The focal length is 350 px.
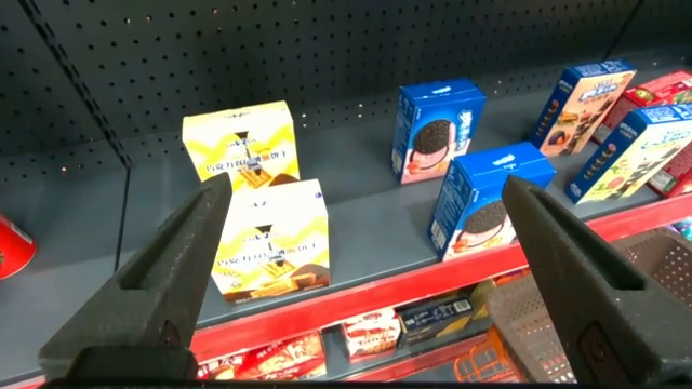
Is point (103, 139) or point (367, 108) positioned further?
point (367, 108)

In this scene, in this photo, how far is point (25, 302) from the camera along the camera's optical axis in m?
0.415

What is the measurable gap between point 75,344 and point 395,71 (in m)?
0.626

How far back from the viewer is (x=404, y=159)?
1.702 feet

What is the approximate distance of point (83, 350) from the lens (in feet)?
0.199

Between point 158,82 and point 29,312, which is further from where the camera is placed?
point 158,82

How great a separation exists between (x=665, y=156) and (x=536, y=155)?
9.15 inches

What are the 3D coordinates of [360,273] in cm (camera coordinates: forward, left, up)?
(44.7, -2.4, -10.0)

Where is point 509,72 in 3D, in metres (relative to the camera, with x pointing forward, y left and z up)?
(0.702, -0.336, 0.243)

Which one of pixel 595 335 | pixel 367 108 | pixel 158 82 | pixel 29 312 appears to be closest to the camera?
pixel 595 335

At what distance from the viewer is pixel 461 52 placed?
0.634 m

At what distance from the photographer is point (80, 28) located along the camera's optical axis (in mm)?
437

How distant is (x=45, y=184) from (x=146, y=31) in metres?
0.285

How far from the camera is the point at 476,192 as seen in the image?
0.359 meters

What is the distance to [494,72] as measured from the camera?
0.691 m

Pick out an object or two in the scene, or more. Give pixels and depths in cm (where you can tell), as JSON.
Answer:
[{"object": "mesh basket", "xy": [649, 265]}, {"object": "wafer boxes", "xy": [270, 240], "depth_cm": 32.8}, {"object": "shelf", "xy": [76, 226], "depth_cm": 49.0}]

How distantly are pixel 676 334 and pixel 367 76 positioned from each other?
0.595 meters

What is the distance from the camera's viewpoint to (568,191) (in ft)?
1.784
